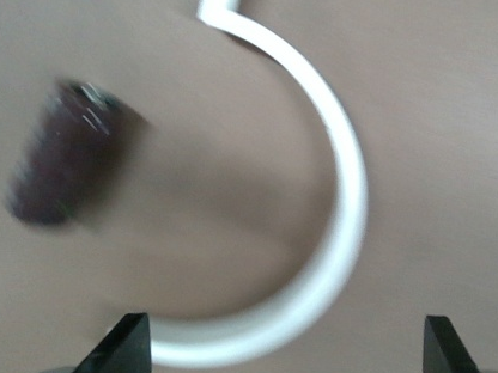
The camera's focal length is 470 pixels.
Input: To get to the dark brown capacitor in this view, which way must the white curved clip slide, left or right?
A: right
B: left
Output: B
Input: The dark brown capacitor is the goal: which vertical direction on screen gets the white curved clip there?
A: down
B: up
Output: B
Input: After the gripper moves 5.4 inches in its pointing direction, are the fingertips short of the point level with the white curved clip?
A: Yes
B: No
Output: B
